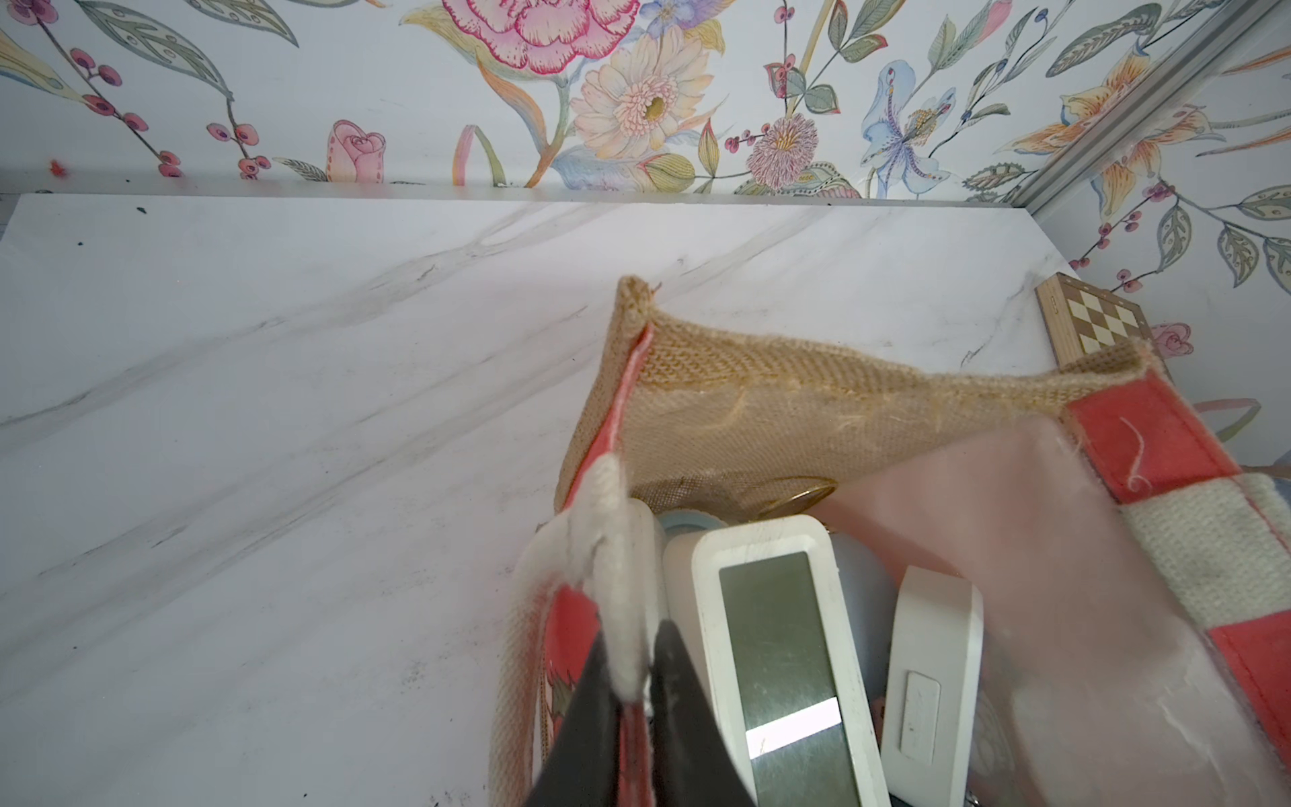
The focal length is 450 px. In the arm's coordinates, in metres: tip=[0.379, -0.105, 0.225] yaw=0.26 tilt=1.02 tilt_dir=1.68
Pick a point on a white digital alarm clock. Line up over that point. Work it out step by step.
White digital alarm clock: at (750, 581)
Going straight down, the gripper lands at: (555, 668)
Gap right in the picture ≈ 0.067 m
Gap up in the picture ≈ 0.028 m
Picture right, in the arm's axes = (cos(yaw), sin(yaw)) = (cos(0.26), sin(0.26)) = (0.966, 0.257)
Picture up, in the arm's axes = (-sin(yaw), cos(yaw)) = (-0.257, 0.966)
Move = gap right × picture right + gap up × picture up = 0.067 × (0.966, 0.257) + 0.028 × (-0.257, 0.966) = (0.058, 0.044) m
Goal = tip + move = (0.379, -0.105) + (0.058, 0.044) = (0.437, -0.061) m
Distance to move = √(0.058² + 0.044²) = 0.073 m
Lined up already (within 0.02 m)? 0.073 ≥ 0.02, so no
